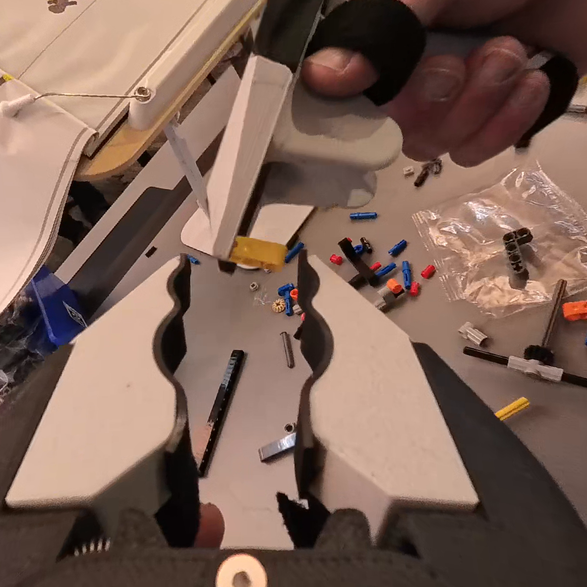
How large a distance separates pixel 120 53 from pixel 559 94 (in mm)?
276

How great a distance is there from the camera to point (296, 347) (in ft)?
1.059

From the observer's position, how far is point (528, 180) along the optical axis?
0.310m

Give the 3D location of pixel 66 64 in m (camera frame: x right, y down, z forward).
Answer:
(-0.166, -0.165, 0.276)

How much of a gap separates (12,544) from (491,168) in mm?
368

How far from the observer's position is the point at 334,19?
0.446 ft

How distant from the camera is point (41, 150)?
0.260 m

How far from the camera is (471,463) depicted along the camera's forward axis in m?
0.071

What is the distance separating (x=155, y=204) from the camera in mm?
569

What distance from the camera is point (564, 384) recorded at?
0.235 m

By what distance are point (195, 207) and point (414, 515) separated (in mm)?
498

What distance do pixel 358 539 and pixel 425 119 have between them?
16.1cm

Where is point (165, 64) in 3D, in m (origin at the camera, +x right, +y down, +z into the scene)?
(-0.095, -0.165, 0.284)

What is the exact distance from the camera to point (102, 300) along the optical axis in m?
0.489

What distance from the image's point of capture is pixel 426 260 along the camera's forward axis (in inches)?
12.48

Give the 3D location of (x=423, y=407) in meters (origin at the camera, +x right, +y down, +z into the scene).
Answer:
(0.024, 0.022, 0.080)
